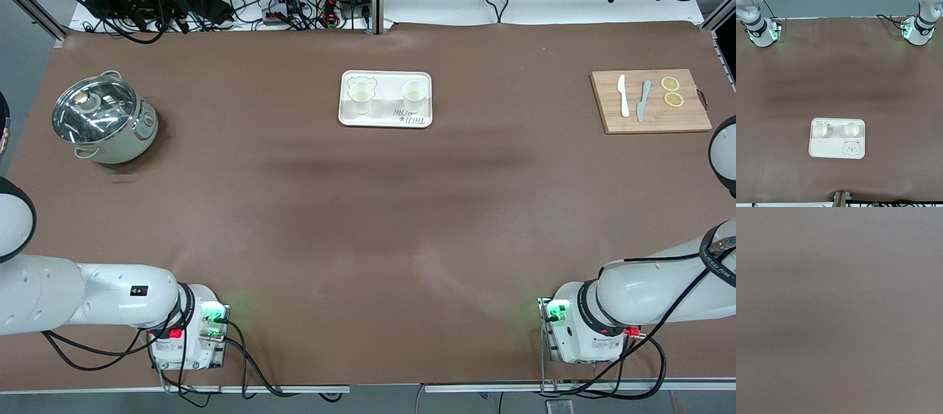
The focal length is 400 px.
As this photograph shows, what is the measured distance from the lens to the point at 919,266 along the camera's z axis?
61.2 cm

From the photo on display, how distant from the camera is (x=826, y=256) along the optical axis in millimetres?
615

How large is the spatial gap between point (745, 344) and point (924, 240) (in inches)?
12.86

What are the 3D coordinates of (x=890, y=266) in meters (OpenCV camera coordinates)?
(0.080, -0.068, 0.614)

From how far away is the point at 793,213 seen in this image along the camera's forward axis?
60.3cm

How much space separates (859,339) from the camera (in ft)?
2.110

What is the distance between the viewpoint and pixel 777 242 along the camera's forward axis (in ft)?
2.016

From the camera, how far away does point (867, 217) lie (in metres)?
0.599

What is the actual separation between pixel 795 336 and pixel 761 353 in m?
0.063

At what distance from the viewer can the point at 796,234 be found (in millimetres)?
610

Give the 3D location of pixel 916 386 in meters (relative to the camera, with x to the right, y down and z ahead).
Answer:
(0.128, 0.126, 0.657)

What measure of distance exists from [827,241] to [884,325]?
6.24 inches

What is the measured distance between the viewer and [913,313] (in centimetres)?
62.9

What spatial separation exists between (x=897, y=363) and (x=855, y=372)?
0.071 meters

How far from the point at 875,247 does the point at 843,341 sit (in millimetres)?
156

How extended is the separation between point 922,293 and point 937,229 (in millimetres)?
100

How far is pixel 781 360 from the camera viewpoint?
65.8 centimetres

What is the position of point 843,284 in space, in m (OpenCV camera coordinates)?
(0.007, -0.041, 0.624)
